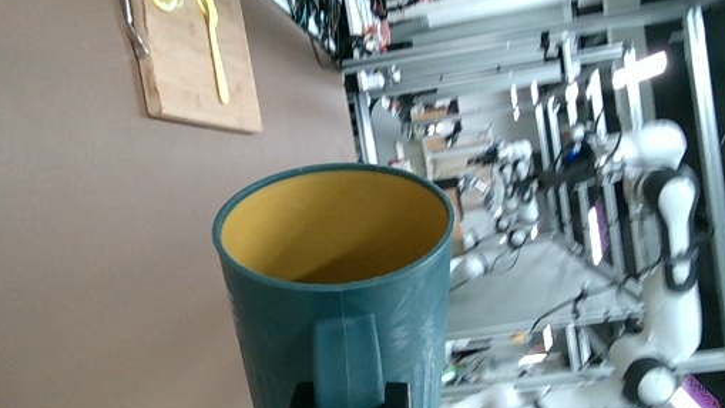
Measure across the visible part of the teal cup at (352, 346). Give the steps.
Physical span: about 6.3 cm
Opposite edges: (246, 372), (444, 325)
Apparent span = sqrt((444 - 246)^2 + (372 - 325)^2) = 204 px
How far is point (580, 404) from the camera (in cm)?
117.8
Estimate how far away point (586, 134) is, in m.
1.118
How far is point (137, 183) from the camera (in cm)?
55.3
